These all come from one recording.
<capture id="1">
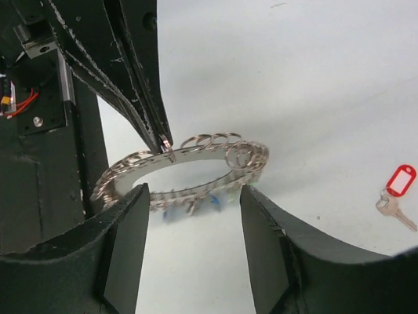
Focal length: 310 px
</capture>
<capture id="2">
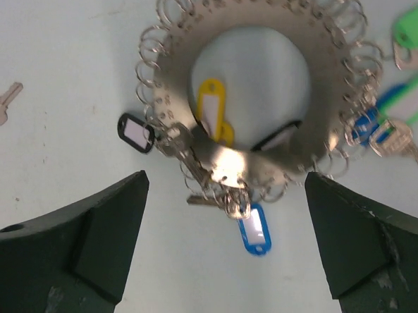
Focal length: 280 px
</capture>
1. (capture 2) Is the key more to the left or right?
left
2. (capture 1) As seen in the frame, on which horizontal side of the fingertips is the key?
right
